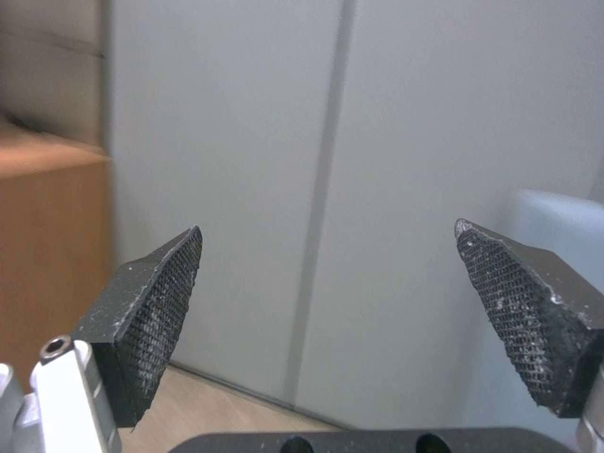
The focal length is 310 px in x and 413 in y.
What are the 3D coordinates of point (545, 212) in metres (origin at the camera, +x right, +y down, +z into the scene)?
(0.426, -0.019, 0.530)

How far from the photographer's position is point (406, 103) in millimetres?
573

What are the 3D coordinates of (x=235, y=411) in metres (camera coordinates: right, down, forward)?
(-0.187, 0.388, 0.858)

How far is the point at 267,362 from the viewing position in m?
0.86

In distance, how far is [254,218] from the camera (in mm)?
726

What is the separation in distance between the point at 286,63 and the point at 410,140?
0.27 metres

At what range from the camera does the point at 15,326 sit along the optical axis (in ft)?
1.99

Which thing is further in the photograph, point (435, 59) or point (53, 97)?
point (53, 97)

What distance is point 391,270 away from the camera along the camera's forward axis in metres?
0.69

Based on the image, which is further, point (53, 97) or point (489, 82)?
point (53, 97)

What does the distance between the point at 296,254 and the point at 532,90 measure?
513 millimetres

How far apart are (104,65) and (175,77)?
0.18 meters

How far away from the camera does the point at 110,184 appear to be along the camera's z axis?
781 millimetres

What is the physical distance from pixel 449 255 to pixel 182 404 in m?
0.74

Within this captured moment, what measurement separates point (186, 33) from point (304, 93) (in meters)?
0.27

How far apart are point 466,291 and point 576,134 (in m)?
0.29

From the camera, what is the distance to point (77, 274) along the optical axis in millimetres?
730

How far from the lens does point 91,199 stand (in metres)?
0.73

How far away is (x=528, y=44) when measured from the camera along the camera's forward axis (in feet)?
1.64

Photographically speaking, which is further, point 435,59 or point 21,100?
point 21,100

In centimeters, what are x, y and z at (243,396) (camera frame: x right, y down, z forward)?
(-17.2, 37.5, 90.2)
